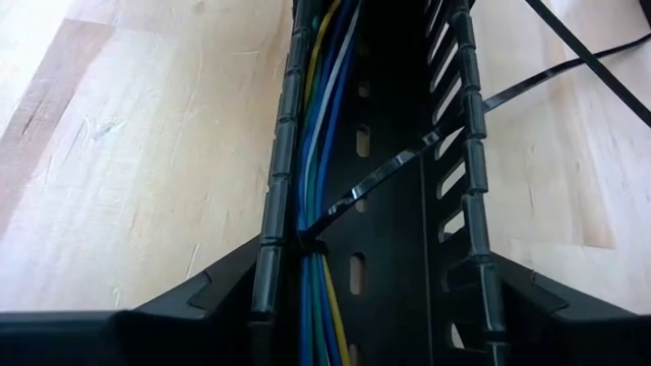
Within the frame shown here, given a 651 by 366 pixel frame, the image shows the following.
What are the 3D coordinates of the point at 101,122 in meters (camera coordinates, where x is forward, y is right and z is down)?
(0.117, -0.082, -0.023)

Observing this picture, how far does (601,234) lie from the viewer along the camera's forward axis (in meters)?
0.128

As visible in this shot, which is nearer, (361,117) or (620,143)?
(361,117)

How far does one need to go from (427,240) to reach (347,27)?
0.077 metres

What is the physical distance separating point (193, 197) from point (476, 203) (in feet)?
0.288

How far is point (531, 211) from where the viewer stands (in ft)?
0.419

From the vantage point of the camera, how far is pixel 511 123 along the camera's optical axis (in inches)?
5.54

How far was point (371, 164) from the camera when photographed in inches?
4.63

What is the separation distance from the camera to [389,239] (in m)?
0.108

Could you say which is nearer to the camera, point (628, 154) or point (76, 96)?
point (76, 96)

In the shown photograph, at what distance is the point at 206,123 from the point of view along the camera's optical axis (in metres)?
0.122

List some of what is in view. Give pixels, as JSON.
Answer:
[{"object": "cables", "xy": [323, 153]}, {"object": "ziptie", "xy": [387, 173]}]

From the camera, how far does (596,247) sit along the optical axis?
0.414 feet

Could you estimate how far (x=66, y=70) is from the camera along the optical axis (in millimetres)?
123

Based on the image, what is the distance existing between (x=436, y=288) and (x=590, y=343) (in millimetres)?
49

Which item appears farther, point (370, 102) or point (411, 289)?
point (370, 102)

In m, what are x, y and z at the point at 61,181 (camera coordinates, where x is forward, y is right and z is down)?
(0.108, -0.089, -0.002)

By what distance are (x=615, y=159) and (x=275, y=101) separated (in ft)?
0.488
